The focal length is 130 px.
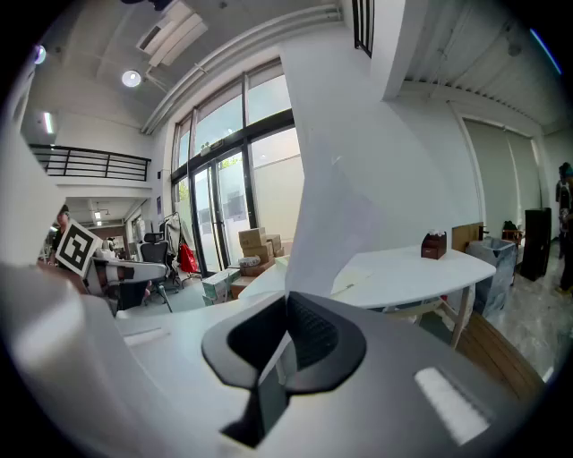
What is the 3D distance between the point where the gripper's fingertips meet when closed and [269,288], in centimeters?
55.4

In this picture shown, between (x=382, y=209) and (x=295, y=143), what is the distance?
1.498 m

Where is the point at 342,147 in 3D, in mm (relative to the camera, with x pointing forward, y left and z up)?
(1332, -604, 890)

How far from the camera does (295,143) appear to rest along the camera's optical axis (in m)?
1.839

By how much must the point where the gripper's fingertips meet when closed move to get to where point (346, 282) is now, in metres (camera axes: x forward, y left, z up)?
(0.430, -0.260, -0.190)

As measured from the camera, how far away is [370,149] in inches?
48.53

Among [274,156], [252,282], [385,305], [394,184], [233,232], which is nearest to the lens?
[385,305]

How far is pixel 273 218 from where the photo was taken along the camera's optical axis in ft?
6.728

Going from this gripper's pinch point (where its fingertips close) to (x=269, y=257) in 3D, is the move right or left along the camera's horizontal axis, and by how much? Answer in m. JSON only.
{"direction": "left", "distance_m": 0.188}

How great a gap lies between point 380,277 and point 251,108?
120.21 inches

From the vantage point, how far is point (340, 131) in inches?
51.70

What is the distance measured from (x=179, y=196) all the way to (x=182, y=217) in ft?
1.932

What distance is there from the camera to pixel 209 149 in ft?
7.385

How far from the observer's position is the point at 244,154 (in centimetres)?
205.2

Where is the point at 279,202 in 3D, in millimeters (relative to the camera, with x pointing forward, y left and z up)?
(1991, 130, 355)

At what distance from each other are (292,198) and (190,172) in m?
2.532

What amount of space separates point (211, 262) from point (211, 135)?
2740 millimetres

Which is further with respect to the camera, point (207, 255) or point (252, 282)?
point (207, 255)

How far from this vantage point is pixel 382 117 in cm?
112.1

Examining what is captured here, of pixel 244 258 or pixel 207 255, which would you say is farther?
pixel 207 255

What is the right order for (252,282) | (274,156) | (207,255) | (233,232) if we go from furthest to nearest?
(207,255), (233,232), (274,156), (252,282)

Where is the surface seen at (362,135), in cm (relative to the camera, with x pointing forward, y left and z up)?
(124.0, -82.6, 102.1)

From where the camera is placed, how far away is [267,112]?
1.904m

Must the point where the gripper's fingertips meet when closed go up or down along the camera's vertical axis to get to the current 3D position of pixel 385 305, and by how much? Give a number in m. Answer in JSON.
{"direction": "down", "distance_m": 0.197}

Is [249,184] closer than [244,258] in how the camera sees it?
No

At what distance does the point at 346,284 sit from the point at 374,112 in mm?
1874

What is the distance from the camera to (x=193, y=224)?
2.613 meters
